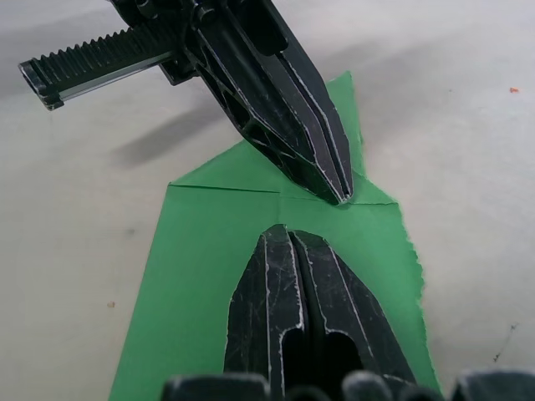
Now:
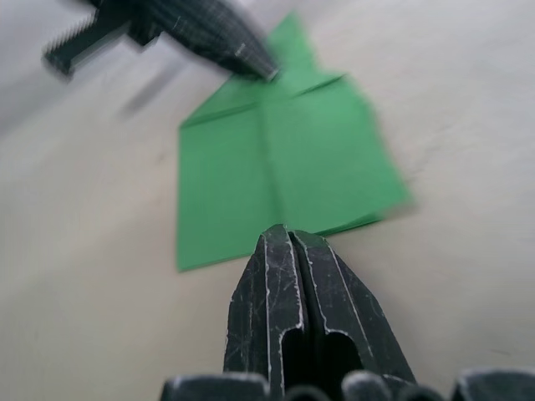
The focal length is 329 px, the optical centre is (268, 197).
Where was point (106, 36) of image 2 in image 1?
moved
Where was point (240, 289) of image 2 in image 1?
on the gripper
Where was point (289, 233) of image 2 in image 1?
on the gripper
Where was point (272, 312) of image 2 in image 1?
on the gripper
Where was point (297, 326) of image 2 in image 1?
on the gripper
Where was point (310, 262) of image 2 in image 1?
on the gripper
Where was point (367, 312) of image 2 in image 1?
on the gripper
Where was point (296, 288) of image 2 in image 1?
on the gripper
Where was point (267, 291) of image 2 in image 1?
on the gripper
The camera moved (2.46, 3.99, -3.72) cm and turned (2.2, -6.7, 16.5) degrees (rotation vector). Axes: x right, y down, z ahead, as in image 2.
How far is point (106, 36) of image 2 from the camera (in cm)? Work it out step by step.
Same point in image 1: it moved, so can't triangulate
Estimated depth ≈ 15.2 cm
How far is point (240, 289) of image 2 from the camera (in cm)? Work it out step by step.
Same point in image 1: it moves with the camera, so can't triangulate
Estimated depth ≈ 7.0 cm
